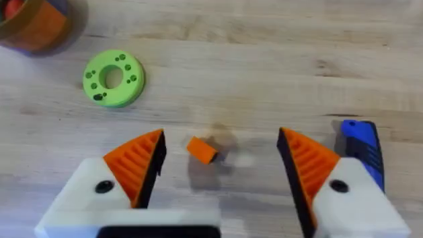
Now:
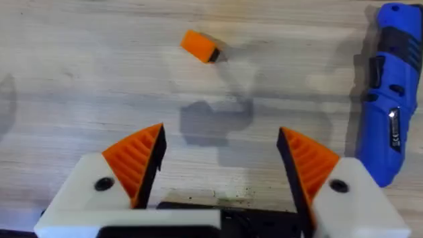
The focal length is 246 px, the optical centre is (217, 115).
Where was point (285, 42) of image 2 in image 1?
[271, 146]
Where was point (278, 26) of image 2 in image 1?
[264, 134]
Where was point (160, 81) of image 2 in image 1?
[166, 176]
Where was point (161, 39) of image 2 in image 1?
[169, 142]
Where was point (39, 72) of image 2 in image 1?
[61, 167]
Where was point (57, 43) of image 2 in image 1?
[83, 143]
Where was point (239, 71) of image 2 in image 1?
[234, 169]
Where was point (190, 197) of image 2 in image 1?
out of view
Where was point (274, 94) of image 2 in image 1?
[264, 190]
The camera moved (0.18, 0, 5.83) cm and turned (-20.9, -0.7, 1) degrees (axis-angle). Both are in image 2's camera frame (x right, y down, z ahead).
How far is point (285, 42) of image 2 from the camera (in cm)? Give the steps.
In image 1: (271, 146)
Lens distortion: small
Corrected for the turn = (271, 146) rotated by (20.9, 0.7, -1) degrees = (275, 54)
Parallax in y = 54 − 42 = 12 px
Pixels from centre = 54 − 115 = -61 px
Depth = (focal length × move down − pixels from centre × move ahead) ÷ parallax = (246 × 0 − (-61) × 5.83) ÷ 12 = (0 − (-355.63)) ÷ 12 = 355.63 ÷ 12 = 29.6 cm
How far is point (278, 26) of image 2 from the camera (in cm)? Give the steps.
In image 1: (264, 134)
Lens distortion: small
Corrected for the turn = (264, 134) rotated by (20.9, 0.7, -1) degrees = (269, 41)
Parallax in y = 41 − 26 = 15 px
Pixels from centre = 41 − 115 = -74 px
Depth = (focal length × move down − pixels from centre × move ahead) ÷ parallax = (246 × 0 − (-74) × 5.83) ÷ 15 = (0 − (-431.42)) ÷ 15 = 431.42 ÷ 15 = 28.8 cm
